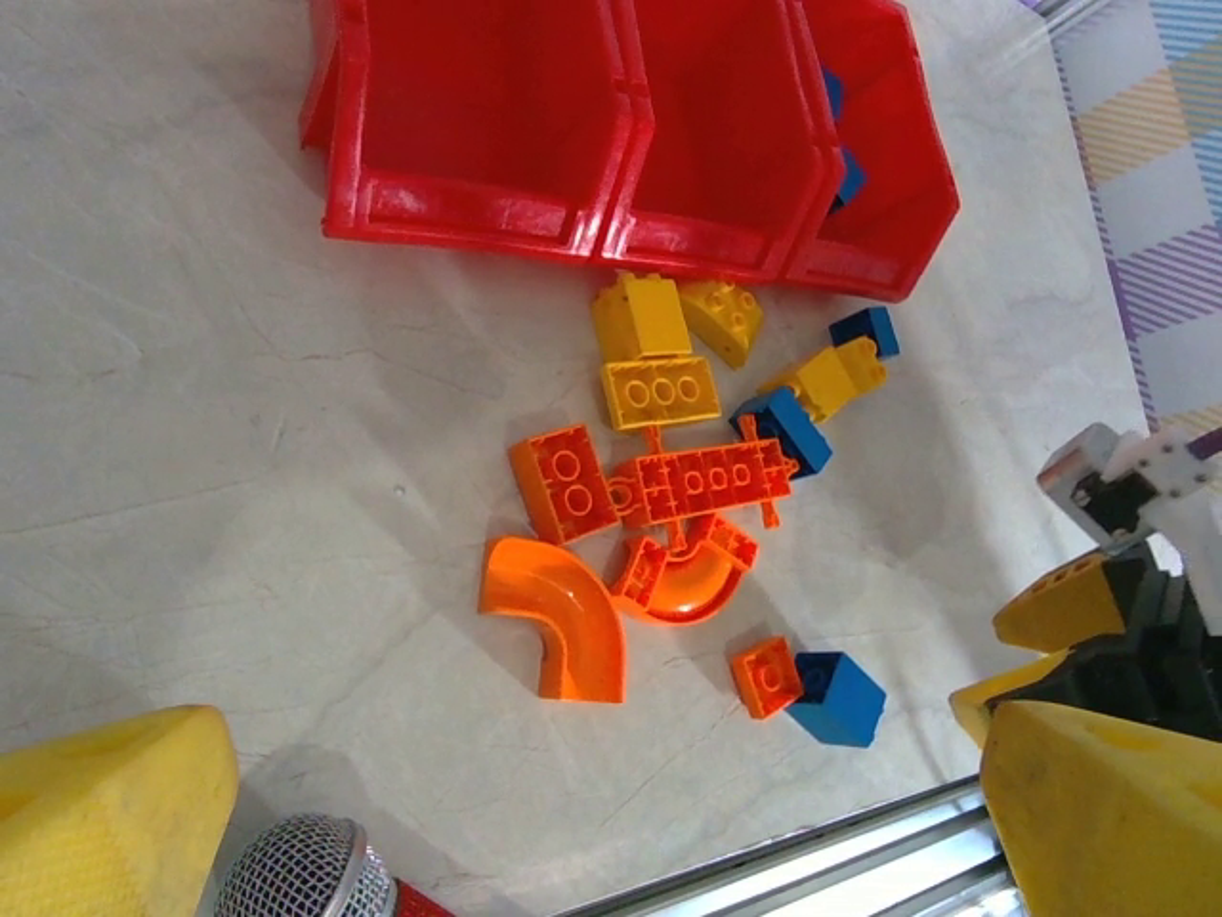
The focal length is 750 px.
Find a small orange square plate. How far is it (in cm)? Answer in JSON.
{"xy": [768, 673], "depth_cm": 37.9}
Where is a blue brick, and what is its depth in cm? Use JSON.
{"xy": [841, 700], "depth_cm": 37.2}
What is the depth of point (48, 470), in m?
0.245
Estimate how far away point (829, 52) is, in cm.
48.7
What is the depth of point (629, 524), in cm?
35.2
